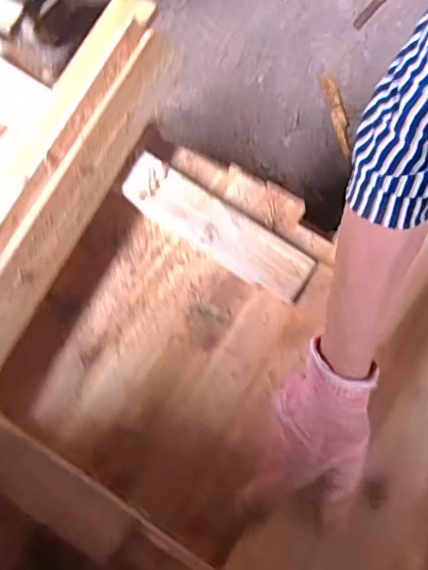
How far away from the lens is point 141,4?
2.069 ft

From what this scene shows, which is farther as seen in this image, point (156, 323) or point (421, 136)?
point (156, 323)

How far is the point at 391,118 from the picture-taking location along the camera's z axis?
1.126ft

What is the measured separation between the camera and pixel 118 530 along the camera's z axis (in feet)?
1.819

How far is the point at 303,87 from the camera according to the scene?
3.742 ft

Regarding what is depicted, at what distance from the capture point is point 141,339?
614 millimetres

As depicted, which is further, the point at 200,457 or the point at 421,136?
the point at 200,457

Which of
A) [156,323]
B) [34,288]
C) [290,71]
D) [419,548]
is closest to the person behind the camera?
[419,548]

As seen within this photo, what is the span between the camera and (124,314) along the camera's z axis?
0.622 meters

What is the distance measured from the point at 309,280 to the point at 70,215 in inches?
10.32

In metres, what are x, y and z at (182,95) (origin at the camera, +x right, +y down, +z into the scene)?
(-0.067, -0.397, 1.117)

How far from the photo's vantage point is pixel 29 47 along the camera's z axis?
109.6 cm

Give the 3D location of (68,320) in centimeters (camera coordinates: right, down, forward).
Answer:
(-17.0, 4.0, 64.9)

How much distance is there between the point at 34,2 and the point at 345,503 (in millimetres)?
1049

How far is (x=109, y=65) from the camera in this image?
599mm

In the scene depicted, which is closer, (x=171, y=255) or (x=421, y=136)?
(x=421, y=136)

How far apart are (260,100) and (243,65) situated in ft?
0.303

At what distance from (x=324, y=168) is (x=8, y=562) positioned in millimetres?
850

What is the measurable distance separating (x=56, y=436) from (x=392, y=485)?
0.335 m

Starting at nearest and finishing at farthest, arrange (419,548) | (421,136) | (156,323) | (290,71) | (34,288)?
(421,136) → (419,548) → (34,288) → (156,323) → (290,71)

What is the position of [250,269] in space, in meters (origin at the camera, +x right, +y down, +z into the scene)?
(0.039, -0.018, 0.592)

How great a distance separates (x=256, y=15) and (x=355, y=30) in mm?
222

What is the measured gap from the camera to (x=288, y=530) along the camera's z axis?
0.508m
